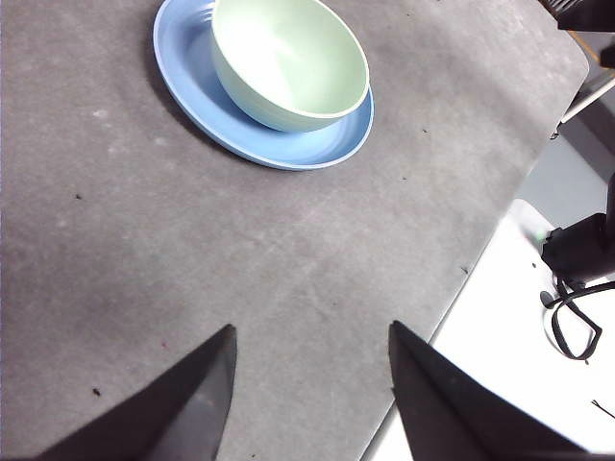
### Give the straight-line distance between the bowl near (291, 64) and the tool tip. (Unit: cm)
About 35.4cm from the bowl near (291, 64).

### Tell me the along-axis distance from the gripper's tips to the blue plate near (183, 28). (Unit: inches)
I'd say 11.7in.

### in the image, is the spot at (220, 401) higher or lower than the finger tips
The spot at (220, 401) is lower in the image.

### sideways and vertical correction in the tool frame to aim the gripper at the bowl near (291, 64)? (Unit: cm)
Go 2.3cm left and 7.4cm up.

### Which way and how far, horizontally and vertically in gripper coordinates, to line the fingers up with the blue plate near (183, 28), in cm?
Move 11.1cm left and 10.2cm up.

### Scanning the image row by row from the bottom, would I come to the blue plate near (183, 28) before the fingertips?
No.

